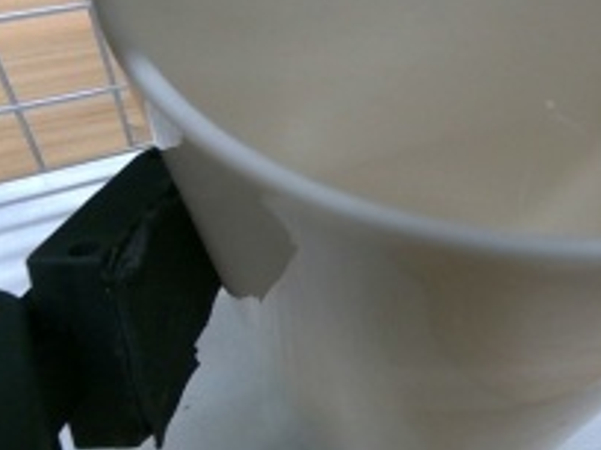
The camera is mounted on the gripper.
Okay, how far behind the surface at column 169, row 313 does the surface at column 243, row 345 sit, in metres? Roughly is fine.
Answer: 0.07 m.
depth of the surface at column 110, row 260
Measure in metres. Roughly is fine.
Answer: 0.07 m.
I want to know how far the surface at column 13, row 236 is from the camera. Measure in metres. Roughly is fine.
Answer: 0.19 m.
the surface at column 107, row 422 further than 0.1 m from cam
Answer: No.
Between the surface at column 78, row 142 and the surface at column 104, row 242, which is further from where the shot was taken?
Answer: The surface at column 78, row 142.
Tell me the distance between the surface at column 78, row 142 and the surface at column 13, row 236. Measure in metres. Roughly is fine.
Answer: 0.04 m.
Judging from the image, how far is the surface at column 104, row 242 from the surface at column 243, row 345, in metres? Roughly is fine.
Answer: 0.08 m.
